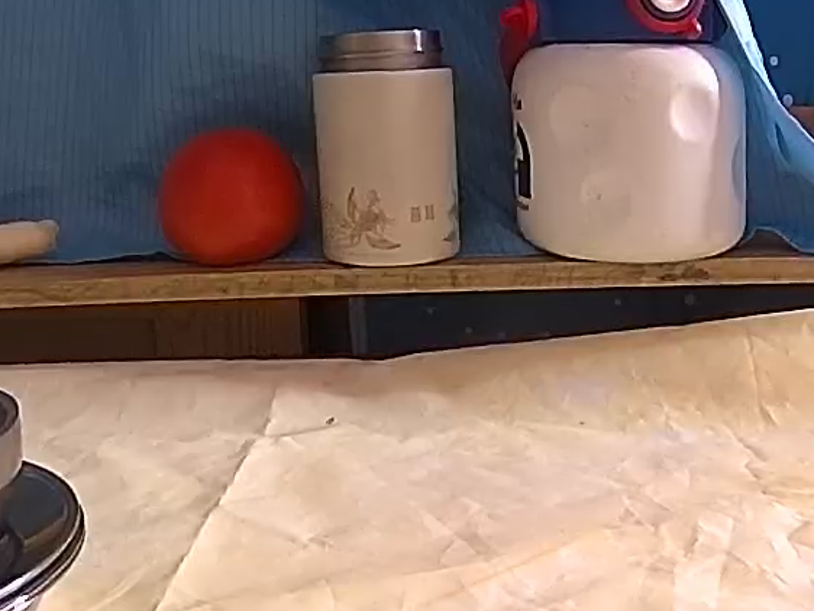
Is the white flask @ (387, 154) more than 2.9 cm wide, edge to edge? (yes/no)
Yes
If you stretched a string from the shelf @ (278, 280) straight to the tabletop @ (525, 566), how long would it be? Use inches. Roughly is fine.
9 in
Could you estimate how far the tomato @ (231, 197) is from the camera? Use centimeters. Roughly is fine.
50 cm
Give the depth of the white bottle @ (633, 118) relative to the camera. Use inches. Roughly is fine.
17 in
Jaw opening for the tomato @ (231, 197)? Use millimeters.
71 mm
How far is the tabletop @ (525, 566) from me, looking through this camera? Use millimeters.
305 mm
